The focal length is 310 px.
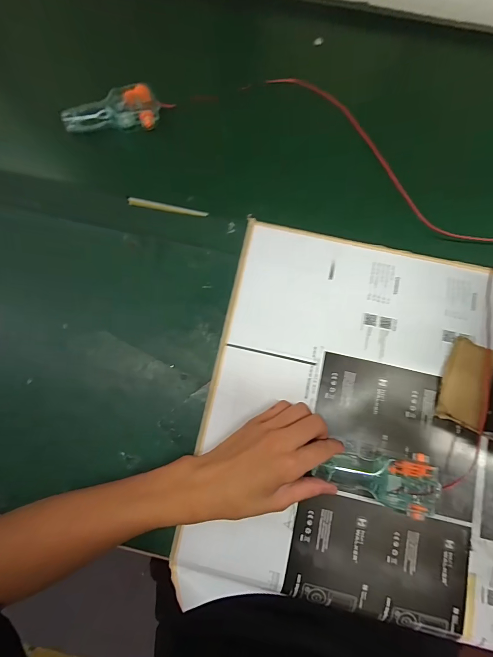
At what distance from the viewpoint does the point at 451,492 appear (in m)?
0.335

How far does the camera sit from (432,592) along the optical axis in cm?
31.3

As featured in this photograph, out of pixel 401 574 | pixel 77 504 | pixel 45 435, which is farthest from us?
pixel 45 435

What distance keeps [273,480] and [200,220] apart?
0.311m

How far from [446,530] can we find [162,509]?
29.6 cm

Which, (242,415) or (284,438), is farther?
(242,415)

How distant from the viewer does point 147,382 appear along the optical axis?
1.157ft

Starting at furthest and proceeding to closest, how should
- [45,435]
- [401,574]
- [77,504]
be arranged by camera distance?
[45,435]
[401,574]
[77,504]

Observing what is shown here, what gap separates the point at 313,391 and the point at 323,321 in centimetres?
8.5

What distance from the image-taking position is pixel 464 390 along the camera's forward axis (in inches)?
13.90

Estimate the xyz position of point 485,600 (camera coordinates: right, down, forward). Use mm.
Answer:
(240, 273, 313)

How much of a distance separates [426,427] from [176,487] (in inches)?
10.87

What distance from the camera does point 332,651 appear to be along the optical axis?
36.8cm

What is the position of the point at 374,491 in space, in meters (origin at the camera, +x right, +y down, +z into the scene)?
(0.130, 0.166, 0.318)

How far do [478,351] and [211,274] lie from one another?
31.7 cm

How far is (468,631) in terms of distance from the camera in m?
0.307

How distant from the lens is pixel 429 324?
380mm

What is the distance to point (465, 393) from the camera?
0.352 metres

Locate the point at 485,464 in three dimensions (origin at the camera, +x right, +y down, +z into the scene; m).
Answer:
(0.258, 0.148, 0.345)

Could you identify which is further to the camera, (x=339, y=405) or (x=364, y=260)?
(x=364, y=260)

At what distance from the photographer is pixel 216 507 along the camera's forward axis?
0.276m

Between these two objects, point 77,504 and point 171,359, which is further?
point 171,359

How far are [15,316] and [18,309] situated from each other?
1.1cm
